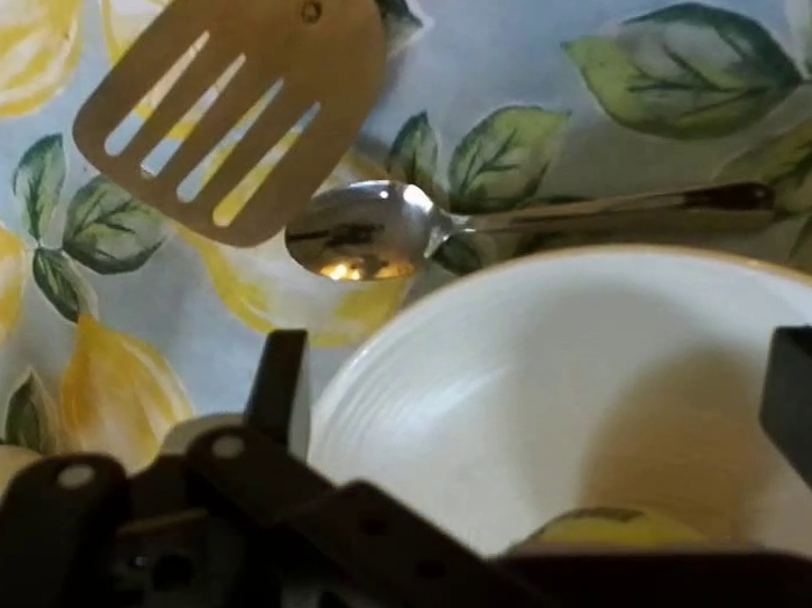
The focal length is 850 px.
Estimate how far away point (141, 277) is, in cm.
30.0
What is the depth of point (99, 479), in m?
0.11
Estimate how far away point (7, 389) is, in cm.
34.3
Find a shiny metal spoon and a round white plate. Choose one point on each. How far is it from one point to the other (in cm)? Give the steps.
Shiny metal spoon: at (368, 232), depth ≈ 23.6 cm
Round white plate: at (544, 397), depth ≈ 23.7 cm
Gap across the image ≈ 6.7 cm
Depth gap = 23.7 − 23.6 = 0.1 cm
Straight-line distance = √(gap across the image² + depth gap²) = √(6.7² + 0.1²) = 6.7 cm
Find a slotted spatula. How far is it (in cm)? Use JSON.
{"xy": [280, 6], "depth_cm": 24.2}
